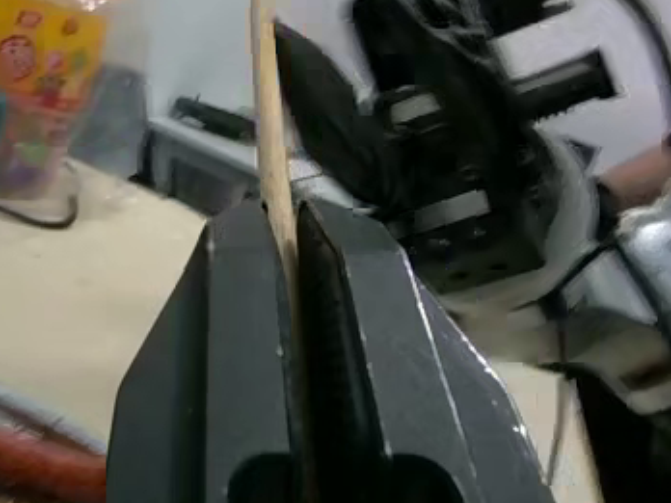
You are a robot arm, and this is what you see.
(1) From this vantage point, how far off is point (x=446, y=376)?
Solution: 6.8 cm or so.
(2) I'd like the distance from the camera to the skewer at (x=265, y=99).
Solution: Approximately 12.8 cm.
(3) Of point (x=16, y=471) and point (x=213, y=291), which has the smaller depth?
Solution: That would be point (x=213, y=291).
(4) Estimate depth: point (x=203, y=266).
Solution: Around 7.5 cm.
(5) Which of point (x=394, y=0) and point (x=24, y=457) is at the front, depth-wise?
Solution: It's point (x=394, y=0).
